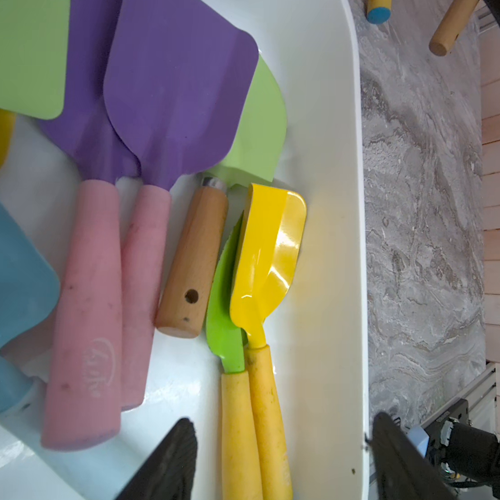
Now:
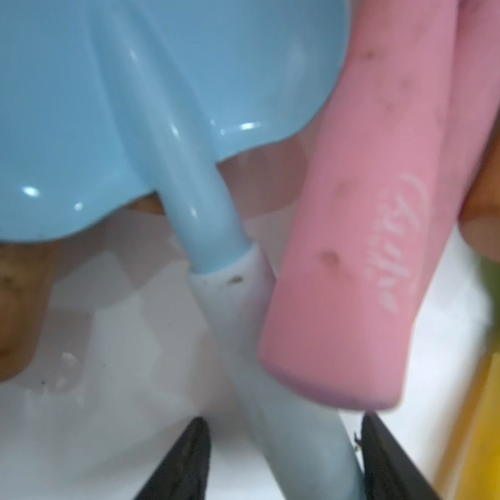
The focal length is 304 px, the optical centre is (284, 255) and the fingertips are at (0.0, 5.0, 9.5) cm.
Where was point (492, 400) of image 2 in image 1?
[224, 399]
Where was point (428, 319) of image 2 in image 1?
[177, 371]
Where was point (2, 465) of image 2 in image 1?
out of view
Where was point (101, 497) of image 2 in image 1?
out of view
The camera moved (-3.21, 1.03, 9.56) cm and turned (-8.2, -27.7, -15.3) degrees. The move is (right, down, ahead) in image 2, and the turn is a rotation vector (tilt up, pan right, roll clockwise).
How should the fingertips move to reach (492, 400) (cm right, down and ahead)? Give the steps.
In image 1: (224, 399)
Lens distortion: small
Without the rotation = (224, 399) rotated by (8.2, 27.7, 15.3) degrees = (343, 348)
Disparity in x = 343 - 492 = -149 px
Pixels from centre = 343 - 284 = 59 px
Depth = (focal length * move right - pixels from centre * move ahead) / disparity = (304 * (-3.21) - 59 * 9.56) / (-149) = (-975.84 - 564.04) / (-149) = -1539.88 / (-149) = 10.3 cm
Right of the camera ~ 7.1 cm
Down from the camera ~ 4.6 cm
From the fingertips = (right, down, depth) - fingertips = (7.1, 4.6, 10.3) - (0.0, 5.0, 9.5) = (7.1, -0.4, 0.8) cm
Would the fingertips close on that exact spot? no
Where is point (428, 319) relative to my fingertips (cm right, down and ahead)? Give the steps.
In image 1: (177, 371)
Lens distortion: small
Without the rotation = (177, 371) rotated by (8.2, 27.7, 15.3) degrees = (310, 307)
Disparity in x = 310 - 428 = -118 px
Pixels from centre = 310 - 284 = 26 px
Depth = (focal length * move right - pixels from centre * move ahead) / disparity = (304 * (-3.21) - 26 * 9.56) / (-118) = (-975.84 - 248.56) / (-118) = -1224.4 / (-118) = 10.4 cm
Right of the camera ~ 4.9 cm
Down from the camera ~ 2.0 cm
From the fingertips = (right, down, depth) - fingertips = (4.9, 2.0, 10.4) - (0.0, 5.0, 9.5) = (4.9, -3.0, 0.9) cm
Would the fingertips close on that exact spot? no
